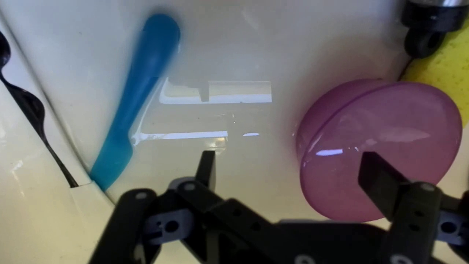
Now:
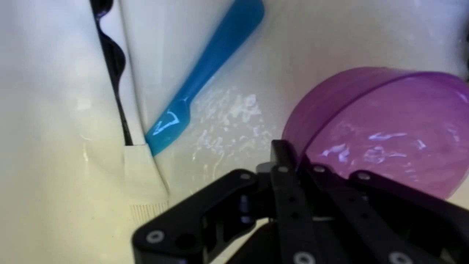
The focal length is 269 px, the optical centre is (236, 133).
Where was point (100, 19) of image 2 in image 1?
[1, 69]
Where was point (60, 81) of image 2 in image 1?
out of view
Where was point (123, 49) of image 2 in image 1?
[36, 95]
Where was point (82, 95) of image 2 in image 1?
[8, 149]
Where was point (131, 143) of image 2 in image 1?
[76, 185]
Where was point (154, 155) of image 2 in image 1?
[104, 190]
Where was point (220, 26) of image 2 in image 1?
[135, 53]
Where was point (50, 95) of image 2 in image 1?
out of view
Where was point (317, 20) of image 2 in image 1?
[238, 28]
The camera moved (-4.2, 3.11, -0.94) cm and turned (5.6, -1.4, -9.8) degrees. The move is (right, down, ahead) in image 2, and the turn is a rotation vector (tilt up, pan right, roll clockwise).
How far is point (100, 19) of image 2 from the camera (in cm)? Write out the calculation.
In image 1: (1, 69)
Lens distortion: small
Without the rotation = (1, 69) rotated by (-5.6, 1.4, 9.8) degrees = (29, 61)
Disparity in x = 29 - 100 = -71 px
Pixels from centre = 29 - 236 = -207 px
Depth = (focal length * move right - pixels from centre * move ahead) / disparity = (269 * (-4.2) - (-207) * (-0.94)) / (-71) = (-1129.8 - 194.58) / (-71) = -1324.38 / (-71) = 18.7 cm
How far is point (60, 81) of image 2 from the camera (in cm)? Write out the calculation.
In image 1: out of view, so can't triangulate
Depth by eye ≈ 19.6 cm
